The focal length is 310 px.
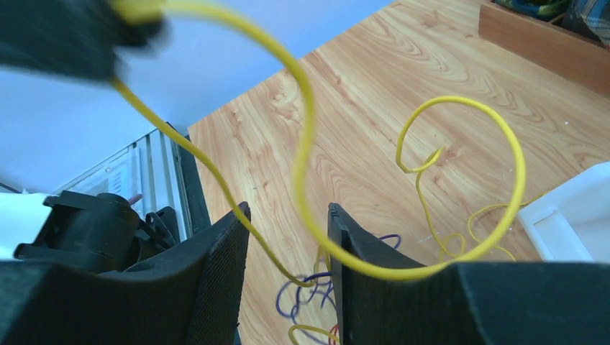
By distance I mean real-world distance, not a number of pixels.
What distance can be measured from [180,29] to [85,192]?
0.34 metres

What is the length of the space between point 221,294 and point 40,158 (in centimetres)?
62.2

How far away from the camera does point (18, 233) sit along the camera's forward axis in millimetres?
254

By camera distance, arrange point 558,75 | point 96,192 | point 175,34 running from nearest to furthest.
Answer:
point 558,75 → point 175,34 → point 96,192

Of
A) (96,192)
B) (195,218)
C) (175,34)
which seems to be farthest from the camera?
(96,192)

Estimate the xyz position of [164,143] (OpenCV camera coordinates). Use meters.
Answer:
(-0.249, -0.049, 0.556)

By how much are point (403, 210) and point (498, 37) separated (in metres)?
0.27

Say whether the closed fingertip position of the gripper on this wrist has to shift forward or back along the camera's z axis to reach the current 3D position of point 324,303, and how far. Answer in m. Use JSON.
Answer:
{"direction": "forward", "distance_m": 0.149}

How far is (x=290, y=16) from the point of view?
535 millimetres

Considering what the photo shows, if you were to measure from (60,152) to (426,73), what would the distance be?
62.2cm

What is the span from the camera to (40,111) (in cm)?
49.4

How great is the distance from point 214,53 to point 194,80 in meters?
0.06

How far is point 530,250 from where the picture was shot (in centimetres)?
26.1

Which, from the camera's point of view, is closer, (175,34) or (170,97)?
(175,34)

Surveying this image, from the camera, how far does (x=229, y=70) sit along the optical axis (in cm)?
56.0

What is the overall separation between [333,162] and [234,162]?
15.6 centimetres

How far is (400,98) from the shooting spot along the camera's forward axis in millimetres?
412

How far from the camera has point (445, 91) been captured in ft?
1.28

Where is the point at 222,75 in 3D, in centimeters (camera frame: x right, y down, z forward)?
(-14.5, -17.4, 56.2)

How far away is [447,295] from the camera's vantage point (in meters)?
0.04

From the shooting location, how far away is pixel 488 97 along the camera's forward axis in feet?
1.19

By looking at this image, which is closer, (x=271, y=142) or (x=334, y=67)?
(x=271, y=142)

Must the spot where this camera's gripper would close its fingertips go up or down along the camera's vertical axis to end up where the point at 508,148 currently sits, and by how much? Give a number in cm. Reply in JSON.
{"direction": "up", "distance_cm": 4.3}

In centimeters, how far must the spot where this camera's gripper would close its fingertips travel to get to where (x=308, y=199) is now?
22.6

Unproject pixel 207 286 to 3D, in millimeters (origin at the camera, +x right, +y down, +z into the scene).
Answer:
(-26, 32, 86)

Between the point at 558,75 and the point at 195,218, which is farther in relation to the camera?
the point at 195,218

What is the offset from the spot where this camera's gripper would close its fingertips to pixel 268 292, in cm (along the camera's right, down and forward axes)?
(-2.9, 10.9, 17.6)
